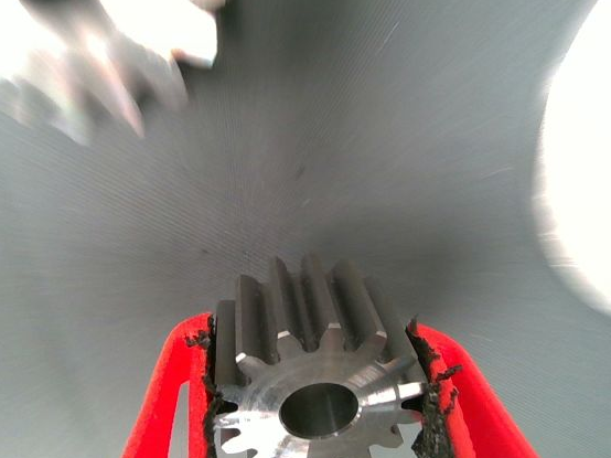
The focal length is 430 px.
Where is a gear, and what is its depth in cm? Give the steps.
Pixel: (318, 368)
Opposite edges: (215, 366), (419, 366)
Apparent size = 419 - 215 = 204 px
Actual size ~ 3.8 cm
Distance from the camera = focal length * actual size / apparent size = 430 * 3.8 / 204 = 8.0 cm
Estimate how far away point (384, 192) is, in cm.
11.9
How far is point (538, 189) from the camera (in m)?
0.120
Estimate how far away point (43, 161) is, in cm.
11.1
